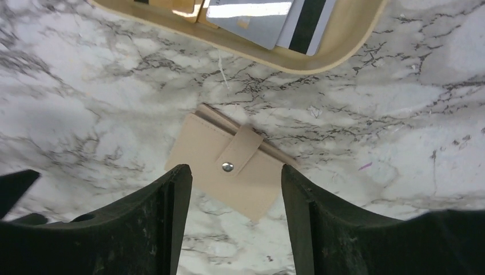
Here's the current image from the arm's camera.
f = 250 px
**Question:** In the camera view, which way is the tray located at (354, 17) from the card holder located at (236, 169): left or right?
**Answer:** Right

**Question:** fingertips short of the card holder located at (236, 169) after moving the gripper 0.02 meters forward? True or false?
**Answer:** True

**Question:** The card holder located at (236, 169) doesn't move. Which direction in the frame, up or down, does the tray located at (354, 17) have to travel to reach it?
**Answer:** Down

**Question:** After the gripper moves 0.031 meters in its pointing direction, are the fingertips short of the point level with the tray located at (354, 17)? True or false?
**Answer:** True

